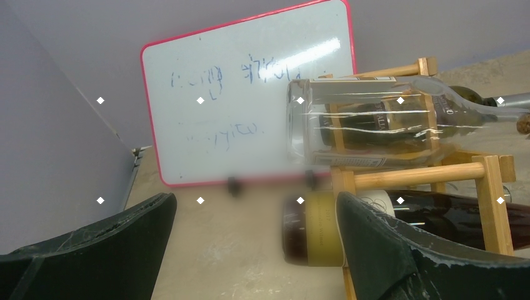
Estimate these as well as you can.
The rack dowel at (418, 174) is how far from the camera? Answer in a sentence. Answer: From the lens, the rack dowel at (418, 174) is about 207 mm away.
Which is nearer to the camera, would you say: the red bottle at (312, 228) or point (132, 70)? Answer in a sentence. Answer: Checking the red bottle at (312, 228) against point (132, 70), the one with less depth is the red bottle at (312, 228).
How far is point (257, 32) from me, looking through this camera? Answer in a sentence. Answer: Point (257, 32) is at a depth of 479 mm.
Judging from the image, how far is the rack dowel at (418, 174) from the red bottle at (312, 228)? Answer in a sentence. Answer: The straight-line distance between the rack dowel at (418, 174) and the red bottle at (312, 228) is 101 mm.
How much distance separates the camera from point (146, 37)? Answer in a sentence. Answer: The camera is separated from point (146, 37) by 545 mm.
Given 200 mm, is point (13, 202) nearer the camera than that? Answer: No
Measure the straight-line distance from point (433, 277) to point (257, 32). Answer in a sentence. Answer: Point (433, 277) and point (257, 32) are 486 mm apart.
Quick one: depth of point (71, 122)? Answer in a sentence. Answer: The depth at point (71, 122) is 562 mm.
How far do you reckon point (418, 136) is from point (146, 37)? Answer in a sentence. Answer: The direct distance between point (418, 136) and point (146, 37) works out to 540 mm.
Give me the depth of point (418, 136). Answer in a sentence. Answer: By my estimate, point (418, 136) is 235 mm from the camera.
